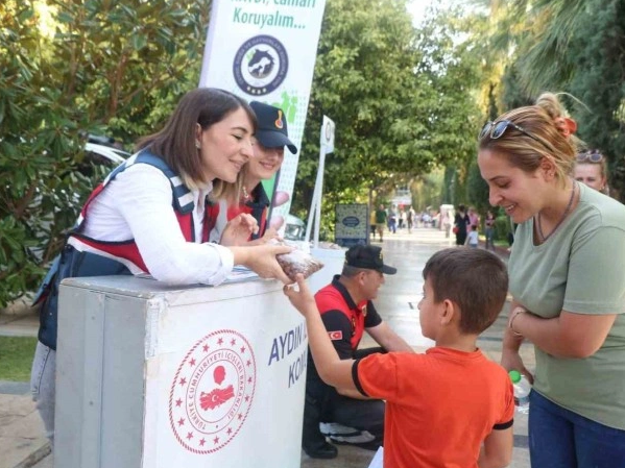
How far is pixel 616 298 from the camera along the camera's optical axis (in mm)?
1737

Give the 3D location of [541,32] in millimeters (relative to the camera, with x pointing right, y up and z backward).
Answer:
(4177, 3681, -12223)

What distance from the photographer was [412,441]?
188 centimetres

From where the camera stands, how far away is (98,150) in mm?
7107

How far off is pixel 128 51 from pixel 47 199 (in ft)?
4.34

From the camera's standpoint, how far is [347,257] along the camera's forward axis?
4.03 m

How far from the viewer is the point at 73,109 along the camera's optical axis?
203 inches

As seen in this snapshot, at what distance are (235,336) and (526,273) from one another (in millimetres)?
916

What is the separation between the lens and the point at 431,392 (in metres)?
1.84

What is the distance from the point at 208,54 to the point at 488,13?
13.1 metres

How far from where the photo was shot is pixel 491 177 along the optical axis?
186 centimetres

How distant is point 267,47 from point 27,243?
2347 mm

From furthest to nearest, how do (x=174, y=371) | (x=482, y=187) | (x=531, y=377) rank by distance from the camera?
1. (x=482, y=187)
2. (x=531, y=377)
3. (x=174, y=371)

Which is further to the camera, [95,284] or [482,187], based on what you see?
[482,187]

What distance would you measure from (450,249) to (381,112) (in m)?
13.1

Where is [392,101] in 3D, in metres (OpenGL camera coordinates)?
(1.73, 2.85, -14.44)

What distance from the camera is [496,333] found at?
849 centimetres

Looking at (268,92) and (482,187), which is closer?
(268,92)

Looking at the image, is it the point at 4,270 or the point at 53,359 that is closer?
the point at 53,359

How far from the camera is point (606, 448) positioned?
187 cm

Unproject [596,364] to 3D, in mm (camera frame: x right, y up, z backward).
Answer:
(799, -367, -1872)

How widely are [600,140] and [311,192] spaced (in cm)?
728

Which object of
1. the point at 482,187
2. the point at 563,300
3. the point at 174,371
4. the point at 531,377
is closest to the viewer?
the point at 174,371
